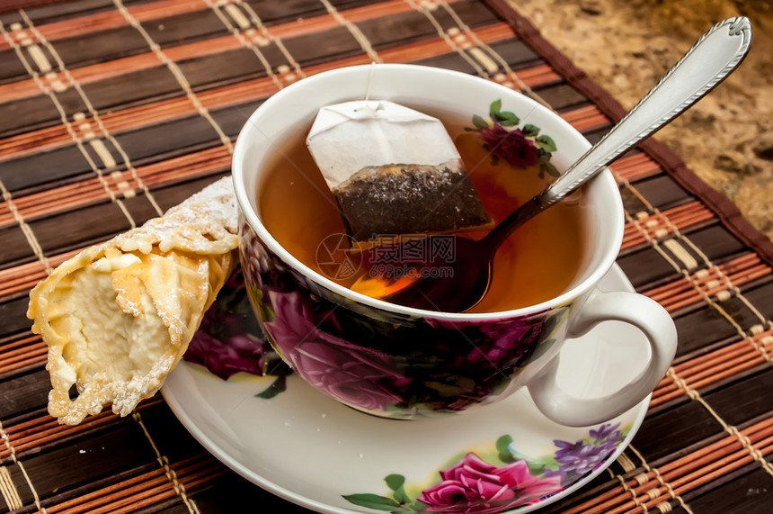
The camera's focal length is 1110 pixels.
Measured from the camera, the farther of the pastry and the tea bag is the tea bag.
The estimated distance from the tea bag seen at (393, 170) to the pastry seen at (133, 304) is 80 millimetres.
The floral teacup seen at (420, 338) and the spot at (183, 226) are 72 millimetres apart.
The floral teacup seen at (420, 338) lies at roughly 239 millimetres from the camera.
